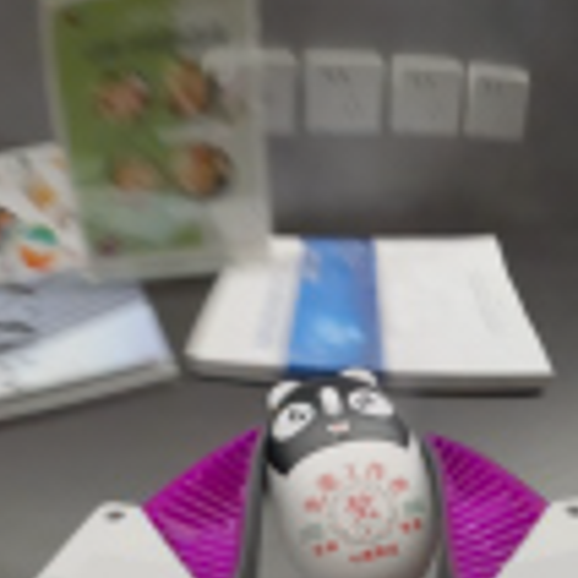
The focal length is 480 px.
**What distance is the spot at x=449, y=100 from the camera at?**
The depth is 52.8 cm.

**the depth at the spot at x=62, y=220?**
51.8 cm or so.

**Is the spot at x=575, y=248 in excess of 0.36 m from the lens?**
yes

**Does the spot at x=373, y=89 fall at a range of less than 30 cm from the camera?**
no

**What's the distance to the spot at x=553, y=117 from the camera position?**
Approximately 55.3 cm.

